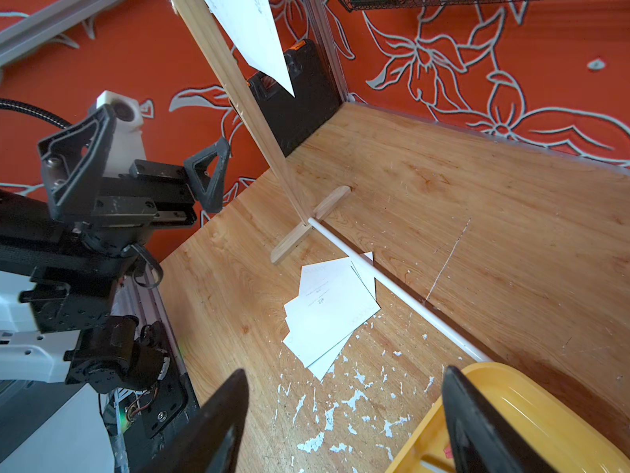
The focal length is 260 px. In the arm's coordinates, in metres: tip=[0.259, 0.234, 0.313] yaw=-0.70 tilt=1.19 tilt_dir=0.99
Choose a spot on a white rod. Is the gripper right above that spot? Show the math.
White rod: at (364, 267)
Spot straight below the gripper: (415, 441)
Gap right in the picture ≈ -0.057 m
Gap up in the picture ≈ 0.233 m
Picture right, in the arm's axes = (cos(yaw), sin(yaw)) = (cos(-0.70), sin(-0.70)) = (0.765, -0.644)
Picture up, in the arm's axes = (-sin(yaw), cos(yaw)) = (0.644, 0.765)
Move = gap right × picture right + gap up × picture up = -0.057 × (0.765, -0.644) + 0.233 × (0.644, 0.765) = (0.106, 0.215) m
New position = tip + move = (0.259, 0.234) + (0.106, 0.215) = (0.365, 0.449) m
Distance to move = √(0.106² + 0.215²) = 0.240 m
Lined up (within 0.02 m)? 0.240 ≥ 0.02, so no
